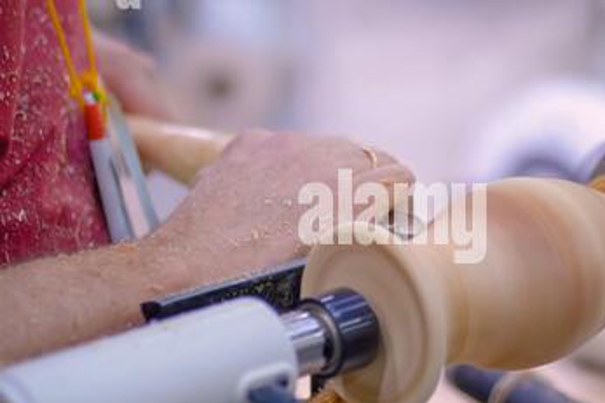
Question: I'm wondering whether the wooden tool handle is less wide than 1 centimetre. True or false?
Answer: false

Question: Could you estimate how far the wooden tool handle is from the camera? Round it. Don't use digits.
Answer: eighty-eight centimetres

